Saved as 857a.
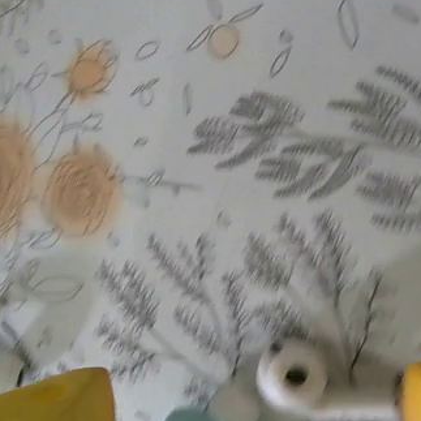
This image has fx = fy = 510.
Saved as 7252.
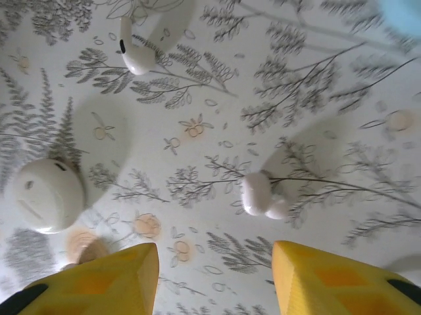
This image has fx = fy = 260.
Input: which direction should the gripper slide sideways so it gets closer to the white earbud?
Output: Left.
